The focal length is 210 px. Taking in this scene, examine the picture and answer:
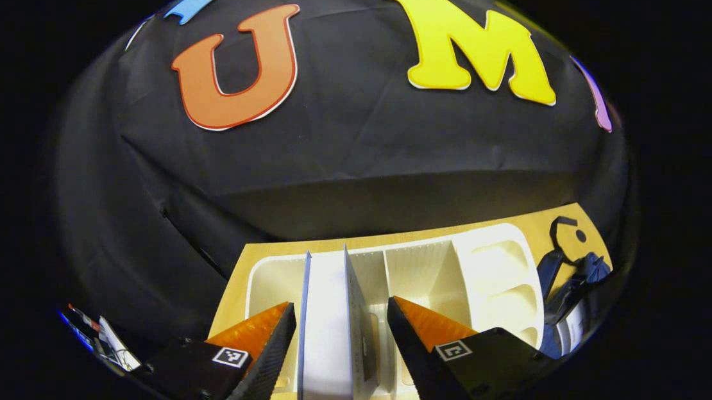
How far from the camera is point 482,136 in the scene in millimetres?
313

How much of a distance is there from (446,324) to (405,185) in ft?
1.035

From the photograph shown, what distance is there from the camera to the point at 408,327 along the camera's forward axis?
0.299 feet

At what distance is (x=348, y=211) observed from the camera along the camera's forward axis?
0.424 m

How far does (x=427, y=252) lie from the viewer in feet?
0.736

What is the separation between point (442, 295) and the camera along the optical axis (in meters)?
0.243

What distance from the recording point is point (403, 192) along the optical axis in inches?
15.41

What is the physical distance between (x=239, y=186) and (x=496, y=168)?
53.6 centimetres

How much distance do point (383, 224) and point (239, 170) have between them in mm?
333

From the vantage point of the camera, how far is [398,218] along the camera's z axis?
17.15 inches

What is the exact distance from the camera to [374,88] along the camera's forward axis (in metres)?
0.281

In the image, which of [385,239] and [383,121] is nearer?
[383,121]

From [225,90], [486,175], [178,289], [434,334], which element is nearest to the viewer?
[434,334]

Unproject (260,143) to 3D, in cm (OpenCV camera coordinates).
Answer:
(-17.2, -12.0, 33.3)

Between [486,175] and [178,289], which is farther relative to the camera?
[178,289]

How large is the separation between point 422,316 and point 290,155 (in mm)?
341

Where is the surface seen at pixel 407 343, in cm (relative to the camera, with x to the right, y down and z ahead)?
(3.2, 9.1, 8.6)
